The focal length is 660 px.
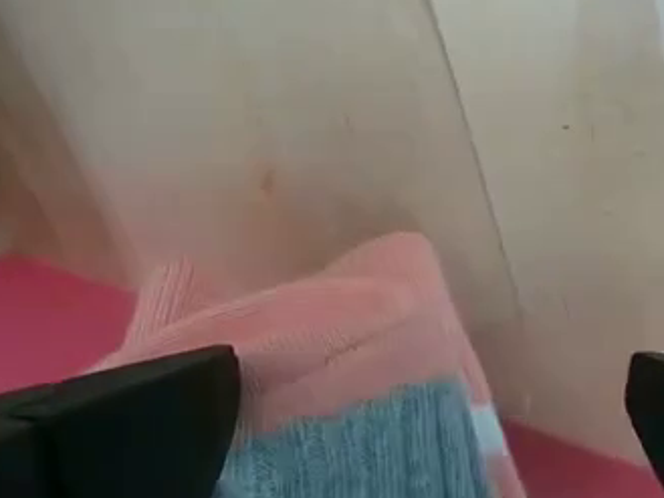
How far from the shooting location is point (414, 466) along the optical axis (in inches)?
4.50

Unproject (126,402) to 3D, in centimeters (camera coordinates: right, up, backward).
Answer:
(-2.3, -1.7, -7.5)

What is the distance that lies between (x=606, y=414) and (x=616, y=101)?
0.082 m

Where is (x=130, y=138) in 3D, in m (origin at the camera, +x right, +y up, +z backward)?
(-0.048, 0.027, -0.162)

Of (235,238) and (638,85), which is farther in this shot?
(235,238)

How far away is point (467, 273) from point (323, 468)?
6.6cm

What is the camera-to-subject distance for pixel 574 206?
150 millimetres

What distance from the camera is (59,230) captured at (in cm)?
17.5

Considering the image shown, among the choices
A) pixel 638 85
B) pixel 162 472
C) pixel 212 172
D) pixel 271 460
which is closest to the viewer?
pixel 162 472

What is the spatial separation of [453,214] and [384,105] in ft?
0.099

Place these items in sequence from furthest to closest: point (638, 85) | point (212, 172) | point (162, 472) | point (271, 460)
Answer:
point (212, 172)
point (638, 85)
point (271, 460)
point (162, 472)

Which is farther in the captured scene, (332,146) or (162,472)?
(332,146)

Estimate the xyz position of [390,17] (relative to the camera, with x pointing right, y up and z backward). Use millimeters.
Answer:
(13, 50, -142)

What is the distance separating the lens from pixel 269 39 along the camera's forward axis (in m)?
0.148

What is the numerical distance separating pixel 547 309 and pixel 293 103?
0.079 meters

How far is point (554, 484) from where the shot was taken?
0.163 meters

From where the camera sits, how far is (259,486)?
114 millimetres

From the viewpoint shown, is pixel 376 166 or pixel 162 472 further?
pixel 376 166

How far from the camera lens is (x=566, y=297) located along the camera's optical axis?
0.158 meters

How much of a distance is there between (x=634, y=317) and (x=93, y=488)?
133 millimetres

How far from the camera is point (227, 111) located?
15.6 centimetres

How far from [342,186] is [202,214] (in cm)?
3.6

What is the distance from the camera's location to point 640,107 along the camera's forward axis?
0.139 metres
